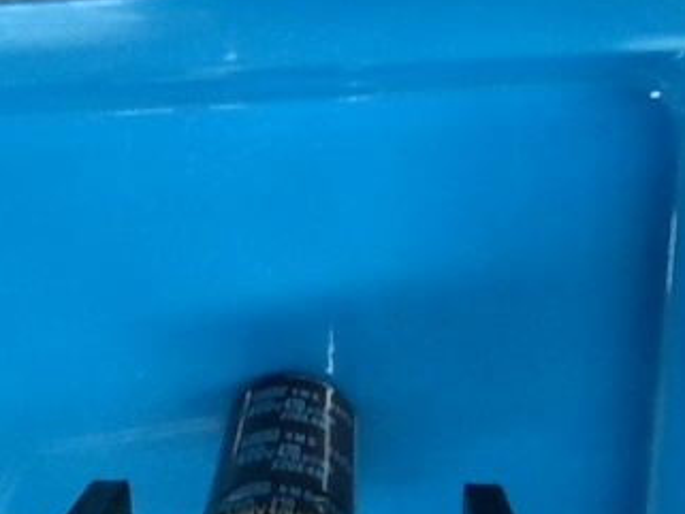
**From where the camera stands, is the point at (205, 9) or the point at (280, 393) closer? Answer in a sentence.**
The point at (205, 9) is nearer.

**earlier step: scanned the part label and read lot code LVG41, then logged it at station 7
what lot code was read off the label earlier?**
LVG41

**How far off is the capacitor at pixel (284, 508) from whoever took this picture? Answer in centimeters. Tell me briefly.**
13.9 centimetres.

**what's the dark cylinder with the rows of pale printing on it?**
a capacitor

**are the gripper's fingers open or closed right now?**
open

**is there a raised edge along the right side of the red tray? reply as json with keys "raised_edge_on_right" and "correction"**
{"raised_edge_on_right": true, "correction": "the tray is blue, not red"}

**Depth of the point at (643, 244) from the viewer? Answer in centimeters. Tell me briefly.**
About 17.1 centimetres from the camera.

